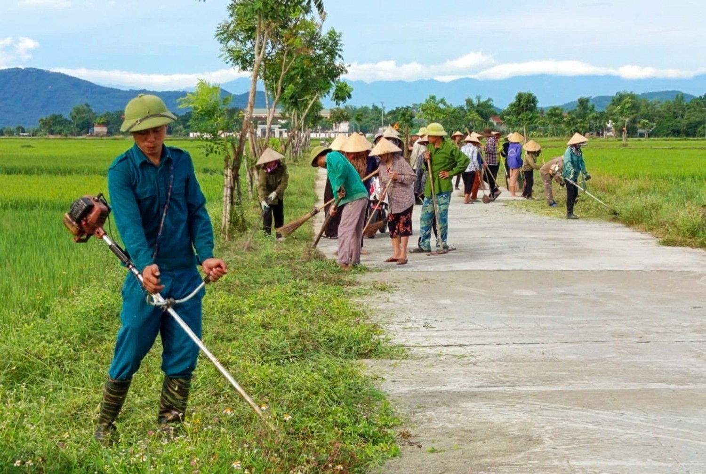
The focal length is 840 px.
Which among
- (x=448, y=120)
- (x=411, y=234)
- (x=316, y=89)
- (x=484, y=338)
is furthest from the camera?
(x=448, y=120)

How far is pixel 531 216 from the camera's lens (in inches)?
653

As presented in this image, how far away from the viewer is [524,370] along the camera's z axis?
5879 millimetres

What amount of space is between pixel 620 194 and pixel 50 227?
11.5 m

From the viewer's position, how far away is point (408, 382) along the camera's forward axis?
221 inches

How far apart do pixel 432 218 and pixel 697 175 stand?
14.8 meters

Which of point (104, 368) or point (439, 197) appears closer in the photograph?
point (104, 368)

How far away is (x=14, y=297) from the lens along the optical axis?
7.62m

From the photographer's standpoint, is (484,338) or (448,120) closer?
(484,338)

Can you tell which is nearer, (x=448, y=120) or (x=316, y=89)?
(x=316, y=89)

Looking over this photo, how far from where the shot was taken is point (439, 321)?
24.4ft

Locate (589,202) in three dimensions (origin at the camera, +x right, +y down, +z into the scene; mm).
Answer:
(5091, -750, 18000)

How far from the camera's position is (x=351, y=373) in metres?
5.62

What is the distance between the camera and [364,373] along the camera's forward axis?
5801 mm

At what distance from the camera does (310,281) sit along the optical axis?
29.7ft

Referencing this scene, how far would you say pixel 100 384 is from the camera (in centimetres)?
530

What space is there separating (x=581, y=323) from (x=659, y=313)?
90cm

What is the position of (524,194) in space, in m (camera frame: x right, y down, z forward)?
(4.29, -1.07, 20.95)

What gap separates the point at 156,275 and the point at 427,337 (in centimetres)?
325

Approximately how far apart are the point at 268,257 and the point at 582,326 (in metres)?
4.33

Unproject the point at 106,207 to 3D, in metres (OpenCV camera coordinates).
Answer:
(-1.27, -0.15, 4.29)

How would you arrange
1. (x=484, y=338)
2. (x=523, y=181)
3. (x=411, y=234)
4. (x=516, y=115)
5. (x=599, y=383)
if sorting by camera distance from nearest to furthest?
(x=599, y=383) < (x=484, y=338) < (x=411, y=234) < (x=523, y=181) < (x=516, y=115)

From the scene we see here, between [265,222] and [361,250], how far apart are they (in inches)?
63.0
